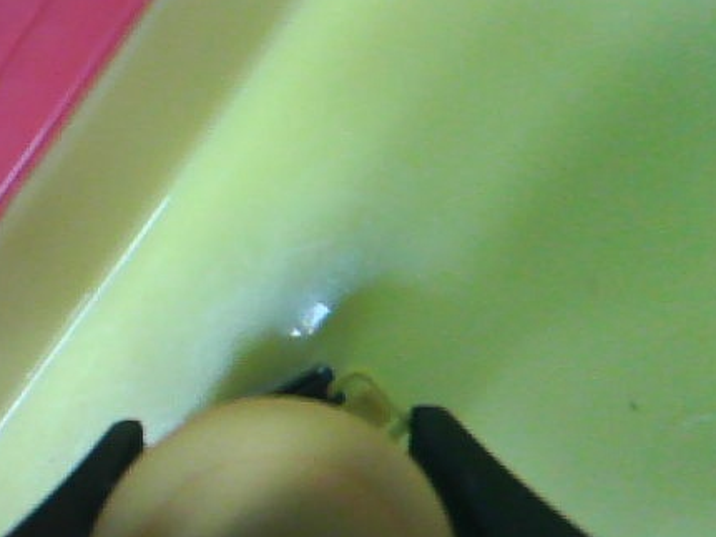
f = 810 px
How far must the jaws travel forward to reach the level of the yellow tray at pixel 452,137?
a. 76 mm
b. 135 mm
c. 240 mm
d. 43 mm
d.
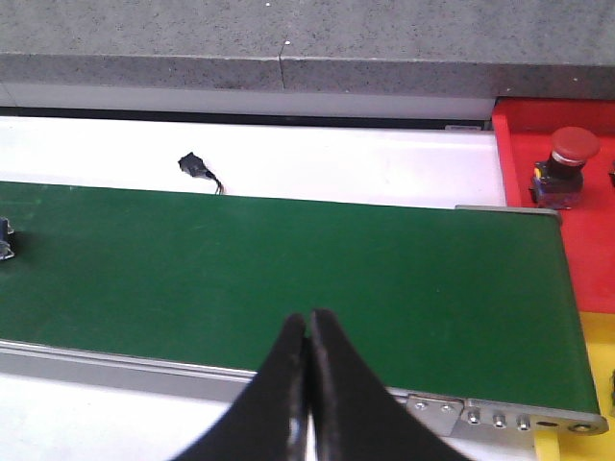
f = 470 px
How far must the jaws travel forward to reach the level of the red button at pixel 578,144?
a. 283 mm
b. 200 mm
a.
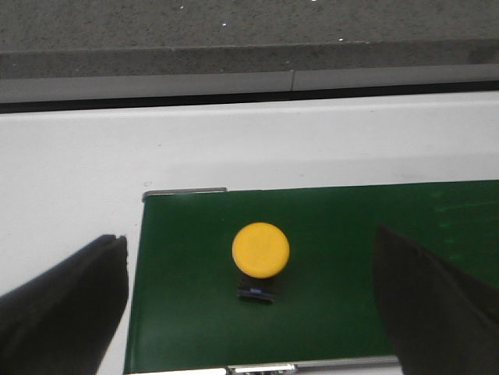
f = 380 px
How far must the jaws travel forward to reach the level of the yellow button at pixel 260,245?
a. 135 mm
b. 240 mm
a.
